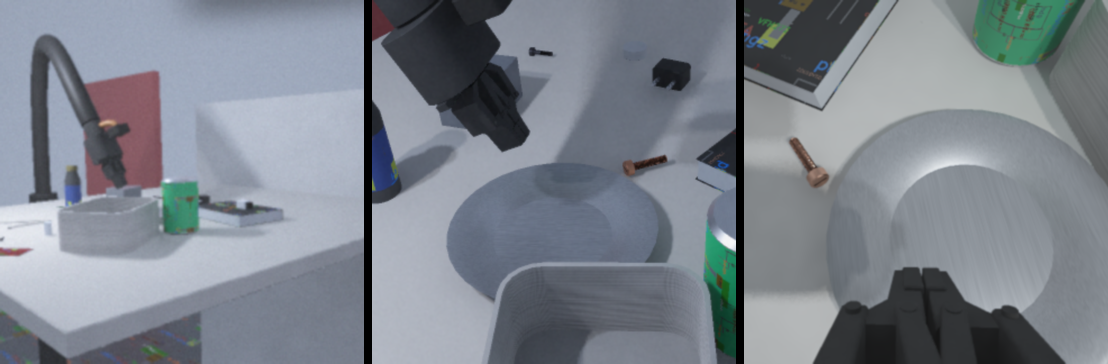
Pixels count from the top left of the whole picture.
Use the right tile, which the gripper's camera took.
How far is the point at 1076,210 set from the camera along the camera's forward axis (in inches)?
7.79

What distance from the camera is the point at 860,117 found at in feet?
0.76

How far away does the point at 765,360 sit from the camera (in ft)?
0.54

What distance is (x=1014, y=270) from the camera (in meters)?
0.19

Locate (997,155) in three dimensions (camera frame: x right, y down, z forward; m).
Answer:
(0.049, -0.019, 0.213)

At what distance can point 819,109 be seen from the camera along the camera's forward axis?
0.23 metres

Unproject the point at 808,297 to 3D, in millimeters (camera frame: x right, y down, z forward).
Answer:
(-76, 74, 178)

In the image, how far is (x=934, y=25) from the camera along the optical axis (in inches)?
10.67

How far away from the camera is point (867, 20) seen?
24.6 cm

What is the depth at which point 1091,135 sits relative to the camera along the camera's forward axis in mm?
217

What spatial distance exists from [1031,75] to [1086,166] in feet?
0.30

